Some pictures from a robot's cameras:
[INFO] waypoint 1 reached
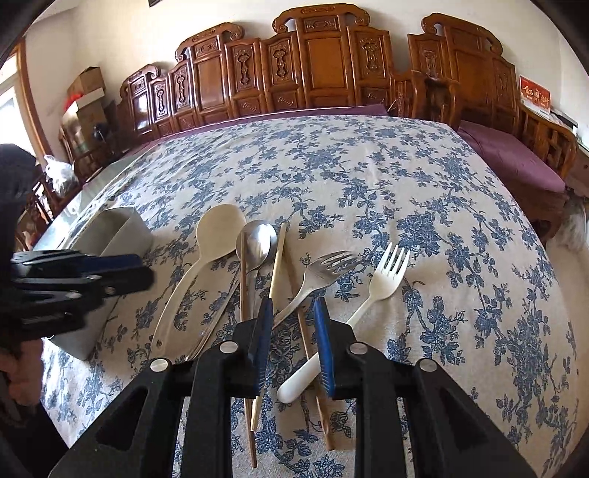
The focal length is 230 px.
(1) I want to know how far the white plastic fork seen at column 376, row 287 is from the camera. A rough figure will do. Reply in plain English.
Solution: About 7 inches.
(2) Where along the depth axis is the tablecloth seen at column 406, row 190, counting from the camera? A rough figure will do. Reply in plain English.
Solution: Looks like 11 inches.
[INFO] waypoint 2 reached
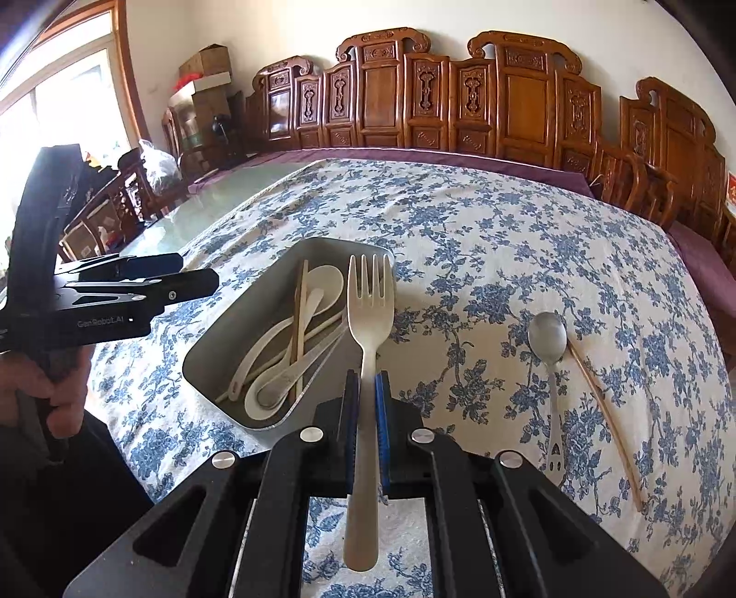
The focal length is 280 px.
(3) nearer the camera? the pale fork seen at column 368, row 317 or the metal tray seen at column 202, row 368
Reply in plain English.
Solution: The pale fork is nearer.
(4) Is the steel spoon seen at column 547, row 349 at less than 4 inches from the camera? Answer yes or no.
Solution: No
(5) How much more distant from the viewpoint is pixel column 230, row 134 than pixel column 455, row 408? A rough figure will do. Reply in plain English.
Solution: About 50 inches further away.
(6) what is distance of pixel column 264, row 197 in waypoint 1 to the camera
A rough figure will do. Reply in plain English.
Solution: Roughly 12 inches from the viewpoint.
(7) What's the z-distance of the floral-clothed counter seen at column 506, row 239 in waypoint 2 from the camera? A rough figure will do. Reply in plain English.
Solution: Close to 14 inches.
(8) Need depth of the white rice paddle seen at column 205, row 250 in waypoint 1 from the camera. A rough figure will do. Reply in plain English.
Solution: Estimated at 9 inches.
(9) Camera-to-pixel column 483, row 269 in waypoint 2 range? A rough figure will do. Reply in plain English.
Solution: Maybe 13 inches.
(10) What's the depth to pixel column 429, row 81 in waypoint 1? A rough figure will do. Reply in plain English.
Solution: 21 inches from the camera.
